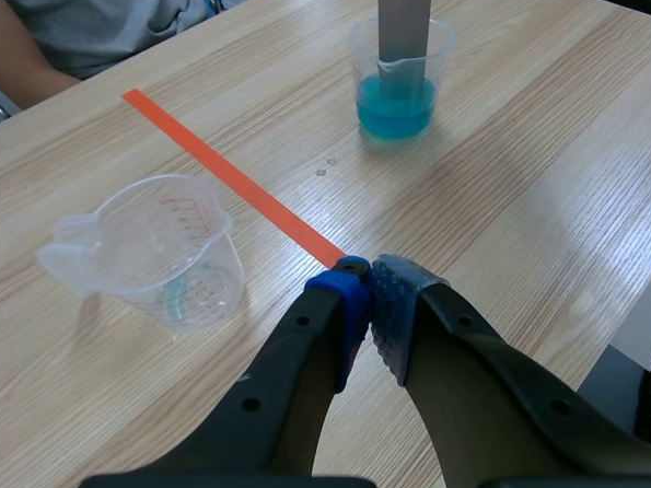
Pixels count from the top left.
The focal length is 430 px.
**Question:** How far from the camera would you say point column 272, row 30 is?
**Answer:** Estimated at 0.570 meters.

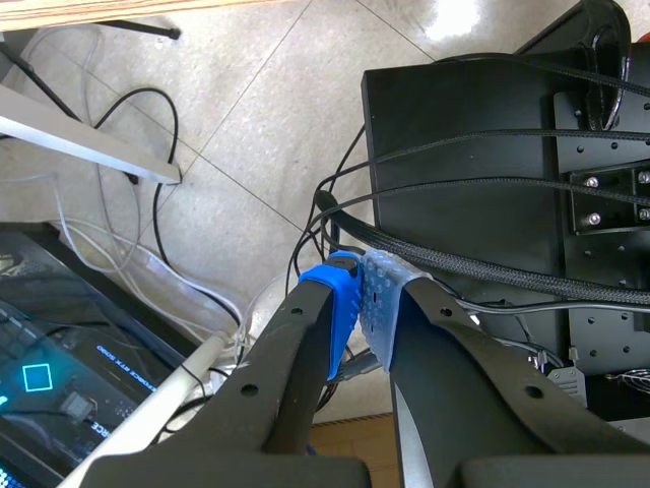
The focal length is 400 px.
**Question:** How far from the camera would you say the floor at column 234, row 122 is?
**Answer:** Estimated at 0.808 meters.

